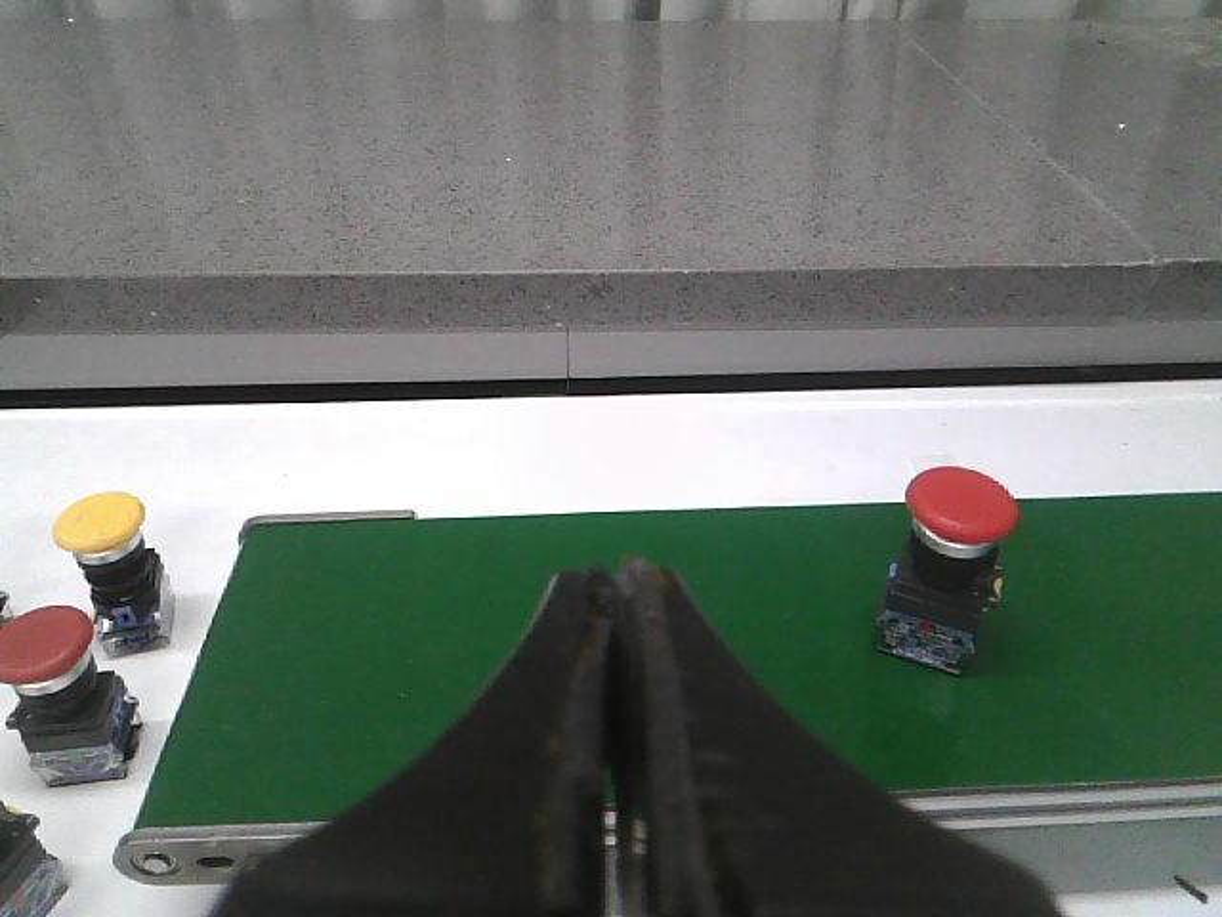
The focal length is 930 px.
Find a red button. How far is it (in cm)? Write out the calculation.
Position in the image: (961, 505)
Edge pixels: (909, 505), (1016, 505)
Apparent size = 1016 - 909 = 107 px
Actual size ≈ 3.7 cm
Depth = focal length × actual size / apparent size = 930 × 3.7 / 107 = 32.2 cm
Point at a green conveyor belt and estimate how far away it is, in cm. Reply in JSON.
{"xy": [358, 631], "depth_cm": 37.9}
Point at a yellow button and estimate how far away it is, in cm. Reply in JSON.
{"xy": [100, 524], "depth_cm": 42.3}
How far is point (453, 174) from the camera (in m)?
0.704
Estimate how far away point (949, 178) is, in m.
0.711
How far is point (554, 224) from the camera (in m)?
0.634
